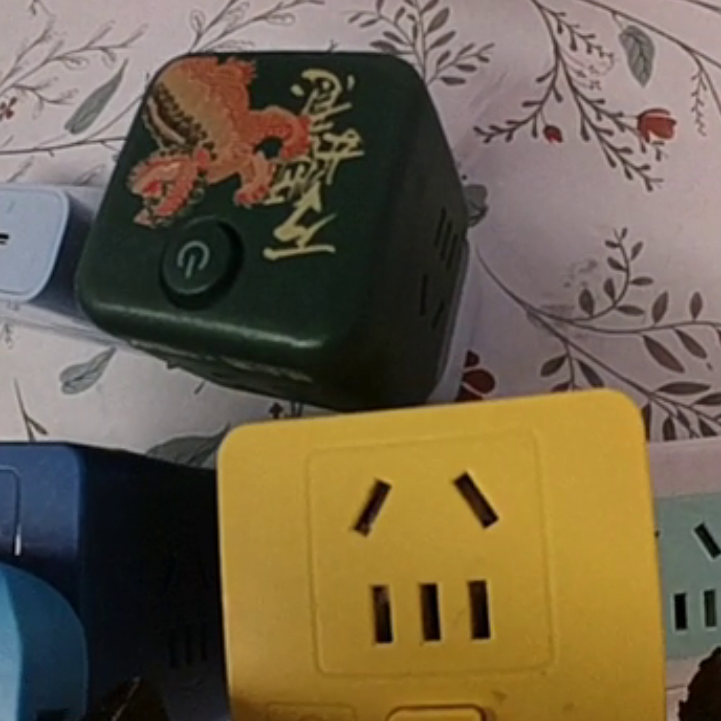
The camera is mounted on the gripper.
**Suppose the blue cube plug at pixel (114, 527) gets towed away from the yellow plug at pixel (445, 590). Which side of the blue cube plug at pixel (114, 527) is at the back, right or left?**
Right

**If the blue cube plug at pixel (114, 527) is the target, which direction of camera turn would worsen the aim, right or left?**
Right

